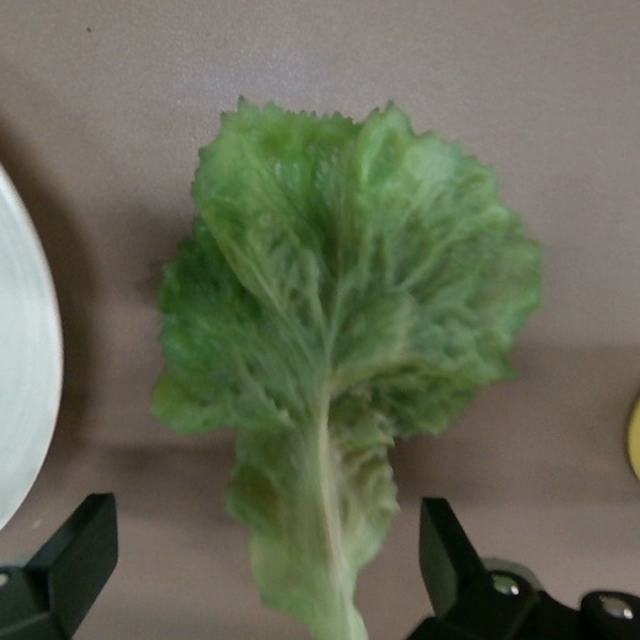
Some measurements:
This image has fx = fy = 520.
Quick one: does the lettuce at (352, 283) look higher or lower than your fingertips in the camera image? In the camera image, the lettuce at (352, 283) appears higher than the fingertips.
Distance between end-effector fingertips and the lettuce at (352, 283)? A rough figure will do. From the end effector fingertips to the lettuce it is 8 centimetres.
